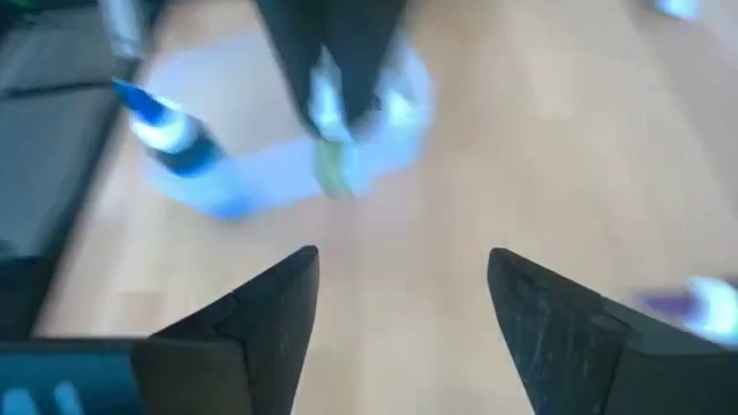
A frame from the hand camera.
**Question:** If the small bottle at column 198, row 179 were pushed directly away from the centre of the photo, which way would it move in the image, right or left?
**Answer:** left

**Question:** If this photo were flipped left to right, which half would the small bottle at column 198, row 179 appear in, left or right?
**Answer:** right

